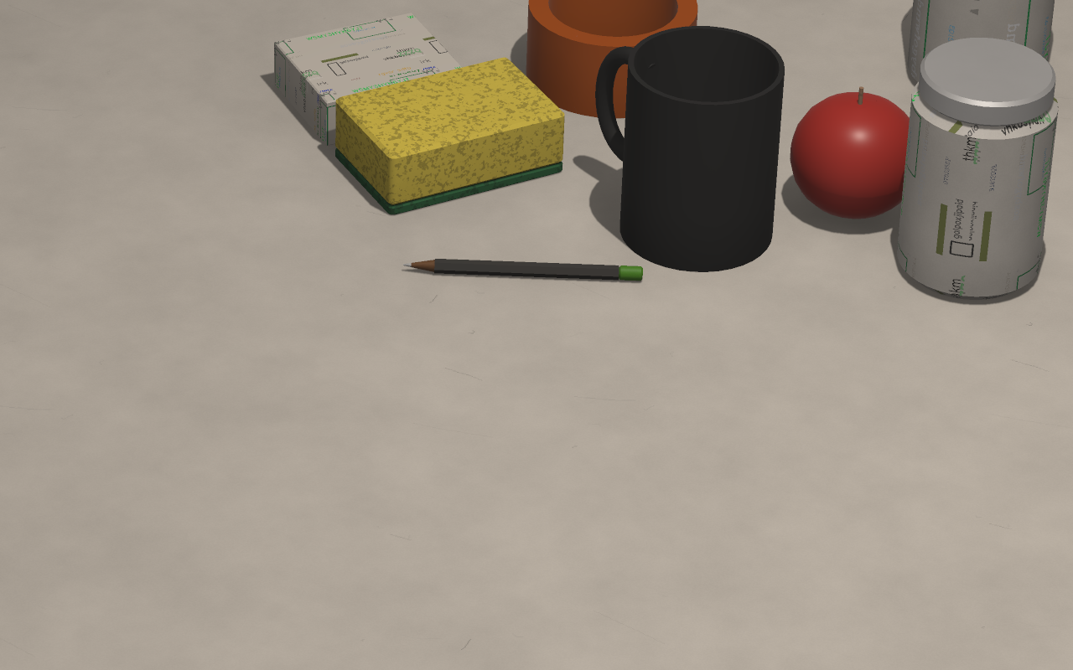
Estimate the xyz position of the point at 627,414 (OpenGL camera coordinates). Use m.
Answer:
(0.047, -0.042, -2.181)

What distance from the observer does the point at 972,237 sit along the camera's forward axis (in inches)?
88.70

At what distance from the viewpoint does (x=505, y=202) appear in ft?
7.711

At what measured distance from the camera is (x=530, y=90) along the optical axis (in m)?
2.377

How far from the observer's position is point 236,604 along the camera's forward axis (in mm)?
2037

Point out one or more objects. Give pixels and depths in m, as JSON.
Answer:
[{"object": "box", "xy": [354, 64], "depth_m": 2.414}, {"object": "mug", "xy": [696, 145], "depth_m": 2.252}]

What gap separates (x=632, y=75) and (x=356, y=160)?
0.608 feet

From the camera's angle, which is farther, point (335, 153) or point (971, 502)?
point (335, 153)

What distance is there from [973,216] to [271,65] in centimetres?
46.0

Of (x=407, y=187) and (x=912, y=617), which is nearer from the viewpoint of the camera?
(x=912, y=617)

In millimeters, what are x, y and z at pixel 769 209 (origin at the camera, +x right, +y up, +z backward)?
(129, 69, -2304)

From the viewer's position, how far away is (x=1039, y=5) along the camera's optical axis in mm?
2423

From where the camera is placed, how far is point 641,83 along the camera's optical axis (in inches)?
88.73

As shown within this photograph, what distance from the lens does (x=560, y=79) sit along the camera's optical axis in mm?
2427

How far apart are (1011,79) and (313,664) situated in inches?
20.45

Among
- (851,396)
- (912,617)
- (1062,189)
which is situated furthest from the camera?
(1062,189)

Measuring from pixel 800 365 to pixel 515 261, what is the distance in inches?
6.84

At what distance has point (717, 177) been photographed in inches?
89.11
